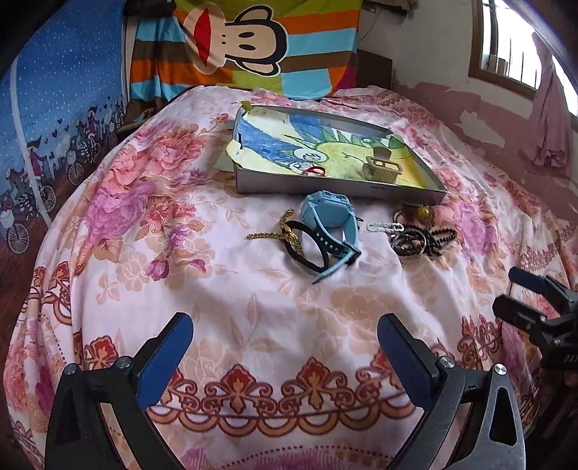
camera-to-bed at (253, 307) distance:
14.8 centimetres
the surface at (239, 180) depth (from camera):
24.3 centimetres
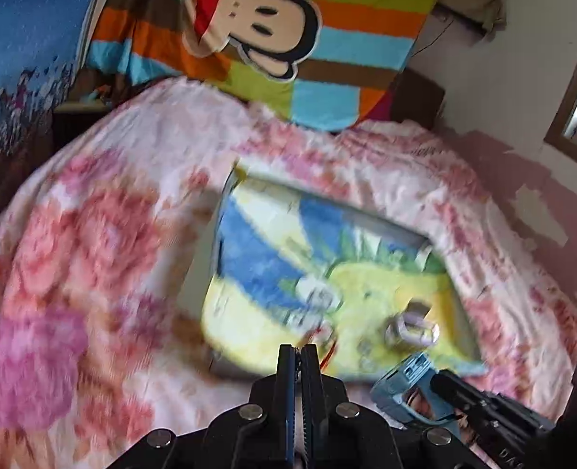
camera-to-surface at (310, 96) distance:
117.2 centimetres
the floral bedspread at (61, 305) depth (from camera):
19.4 centimetres
